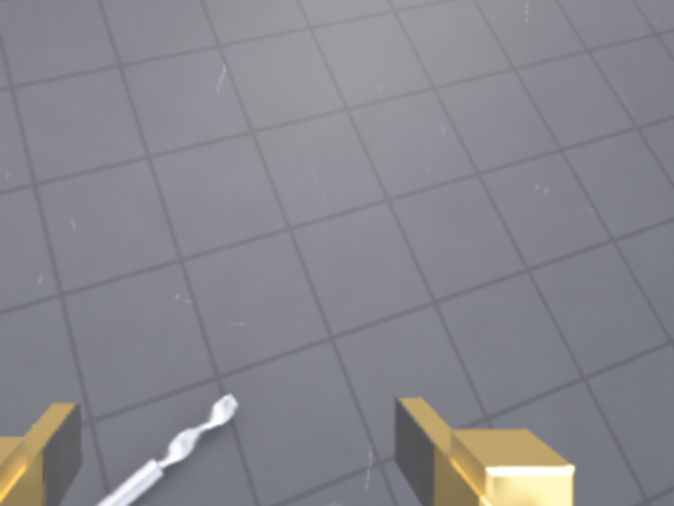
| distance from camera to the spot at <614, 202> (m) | 0.333 |
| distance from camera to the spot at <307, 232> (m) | 0.270 |
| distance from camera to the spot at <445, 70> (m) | 0.327 |
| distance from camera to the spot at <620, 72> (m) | 0.366 |
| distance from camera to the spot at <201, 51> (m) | 0.281 |
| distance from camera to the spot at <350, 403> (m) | 0.252 |
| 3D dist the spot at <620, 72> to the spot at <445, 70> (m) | 0.116 |
